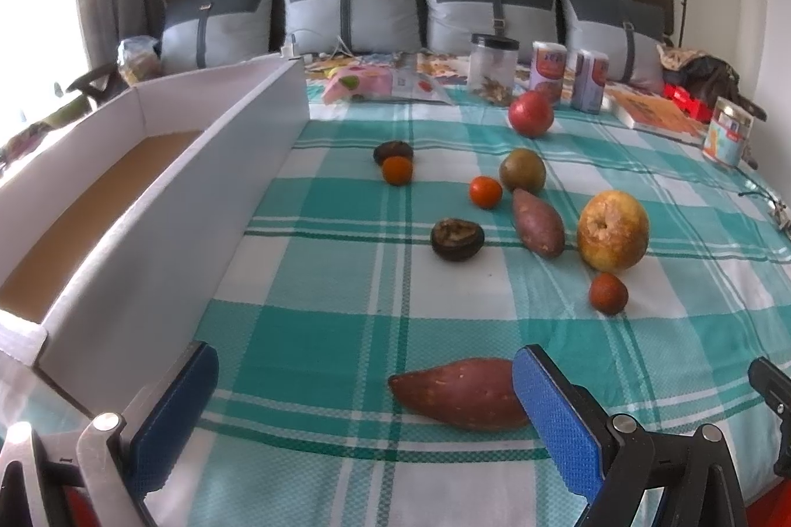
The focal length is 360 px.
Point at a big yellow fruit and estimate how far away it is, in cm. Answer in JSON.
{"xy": [615, 221], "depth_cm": 22.1}
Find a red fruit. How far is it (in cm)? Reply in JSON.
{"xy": [531, 116], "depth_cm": 42.2}
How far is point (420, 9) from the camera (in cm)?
119.5
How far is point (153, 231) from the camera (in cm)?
18.1
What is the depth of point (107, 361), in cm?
13.8
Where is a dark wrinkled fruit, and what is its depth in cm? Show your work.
Location: (456, 239)
Opposite edges: (455, 260), (458, 218)
Span in the image = sqrt((458 - 455)^2 + (260 - 218)^2) = 42 px
Actual span ≈ 3.2 cm
Depth = focal length * actual span / span in the image = 360 * 3.2 / 42 = 27.4 cm
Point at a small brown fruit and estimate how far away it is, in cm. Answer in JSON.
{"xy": [608, 295], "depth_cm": 20.9}
